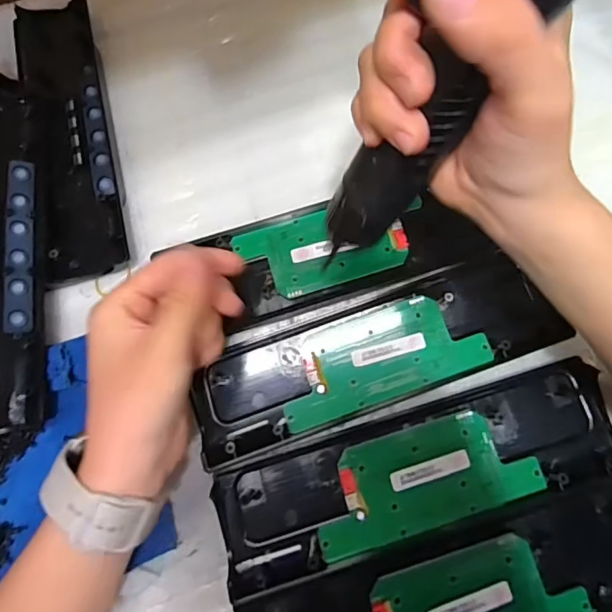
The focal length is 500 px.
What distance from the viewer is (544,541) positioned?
12.47 inches

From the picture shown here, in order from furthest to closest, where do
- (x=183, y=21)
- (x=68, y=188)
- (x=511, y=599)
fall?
(x=183, y=21), (x=68, y=188), (x=511, y=599)

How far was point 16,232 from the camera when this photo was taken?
1.162 feet

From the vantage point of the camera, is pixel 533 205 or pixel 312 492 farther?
pixel 312 492

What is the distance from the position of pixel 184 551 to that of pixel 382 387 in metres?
0.154

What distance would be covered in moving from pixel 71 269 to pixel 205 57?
20.7 centimetres

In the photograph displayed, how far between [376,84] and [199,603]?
0.305 m

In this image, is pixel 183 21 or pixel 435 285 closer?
pixel 435 285

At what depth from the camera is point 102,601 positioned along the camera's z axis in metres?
0.280

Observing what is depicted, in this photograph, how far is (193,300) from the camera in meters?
0.251

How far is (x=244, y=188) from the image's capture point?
0.372m

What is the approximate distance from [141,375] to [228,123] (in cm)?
22.4

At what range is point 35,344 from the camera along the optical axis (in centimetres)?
33.4

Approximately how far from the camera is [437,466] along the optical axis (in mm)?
323

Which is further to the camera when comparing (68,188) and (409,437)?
(68,188)

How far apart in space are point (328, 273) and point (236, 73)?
19.5cm

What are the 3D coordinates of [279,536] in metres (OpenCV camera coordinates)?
(-0.015, 0.132, 0.330)

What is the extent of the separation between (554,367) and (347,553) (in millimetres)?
171

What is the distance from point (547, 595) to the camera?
0.312m

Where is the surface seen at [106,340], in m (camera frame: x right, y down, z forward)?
(-0.100, 0.013, 0.261)

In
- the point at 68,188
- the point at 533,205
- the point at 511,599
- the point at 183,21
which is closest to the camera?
the point at 533,205

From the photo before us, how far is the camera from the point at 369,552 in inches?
12.49

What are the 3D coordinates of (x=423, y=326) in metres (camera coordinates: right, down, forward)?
(0.079, 0.009, 0.336)
